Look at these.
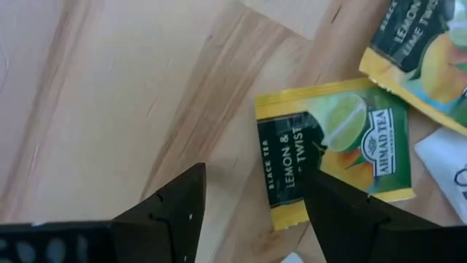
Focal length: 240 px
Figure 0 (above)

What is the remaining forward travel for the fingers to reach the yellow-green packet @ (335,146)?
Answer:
About 1.3 centimetres.
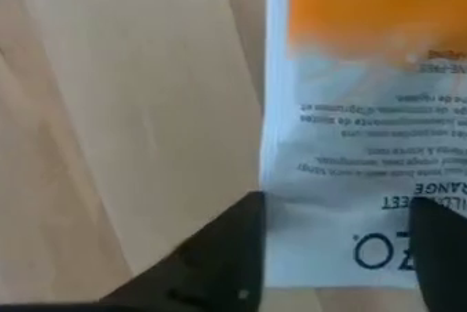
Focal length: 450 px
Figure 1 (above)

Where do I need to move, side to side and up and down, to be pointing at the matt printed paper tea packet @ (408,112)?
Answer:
1.4 centimetres right / 2.6 centimetres up.
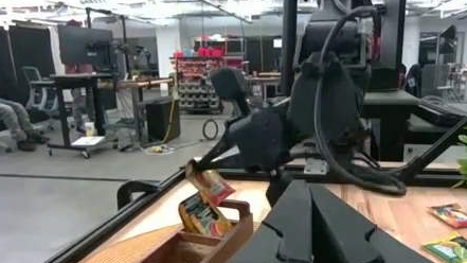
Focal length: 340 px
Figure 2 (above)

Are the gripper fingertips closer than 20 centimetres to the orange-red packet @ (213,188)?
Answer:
No.
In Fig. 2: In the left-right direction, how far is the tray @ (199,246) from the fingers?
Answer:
12.2 centimetres left.
